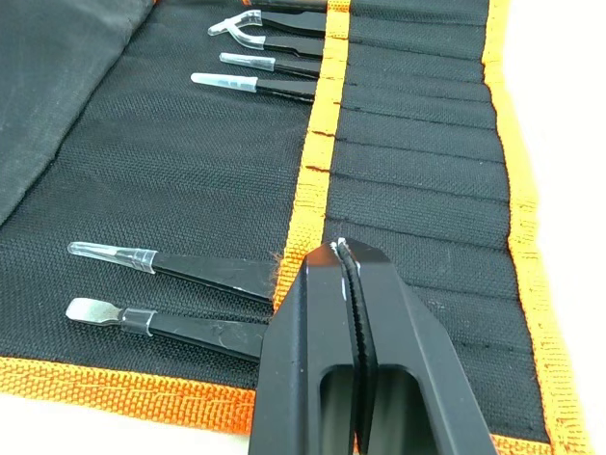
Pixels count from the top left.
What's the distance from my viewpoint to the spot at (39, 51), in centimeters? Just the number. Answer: 13.5
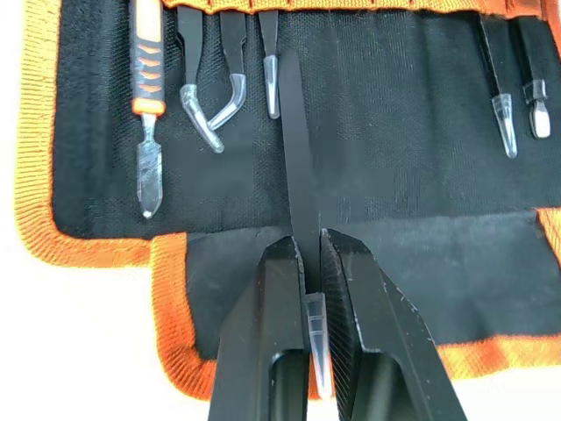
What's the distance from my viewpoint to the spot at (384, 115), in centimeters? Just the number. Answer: 13.1
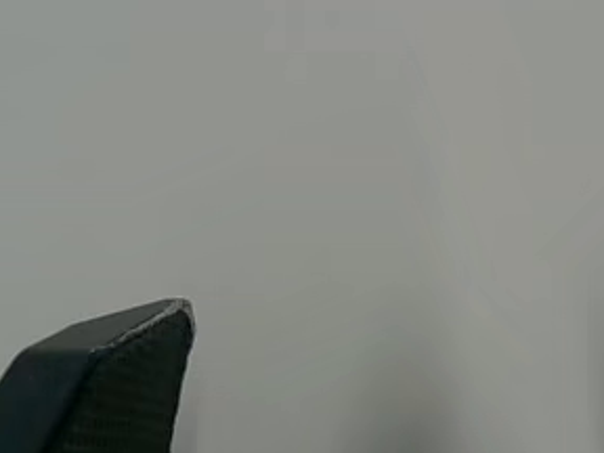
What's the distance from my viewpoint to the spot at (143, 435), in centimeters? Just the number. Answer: 8.7
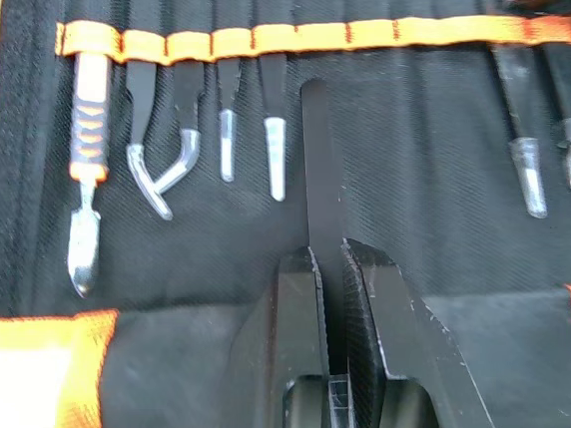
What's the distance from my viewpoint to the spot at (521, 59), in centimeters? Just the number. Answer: 13.5
